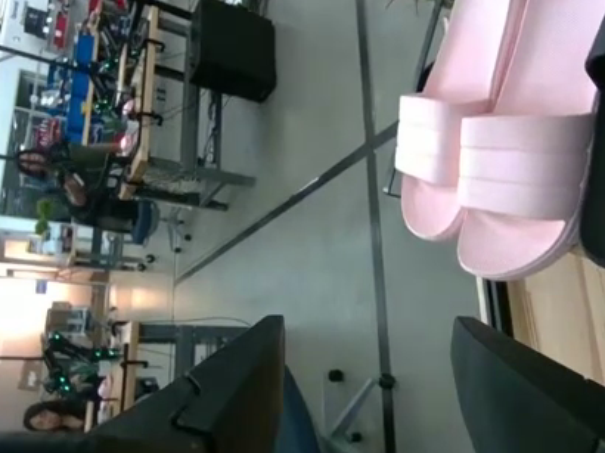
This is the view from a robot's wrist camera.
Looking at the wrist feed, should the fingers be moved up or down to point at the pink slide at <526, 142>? Up.
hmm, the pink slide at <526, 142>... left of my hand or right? Right.
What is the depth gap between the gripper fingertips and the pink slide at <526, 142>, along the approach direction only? About 236 mm.
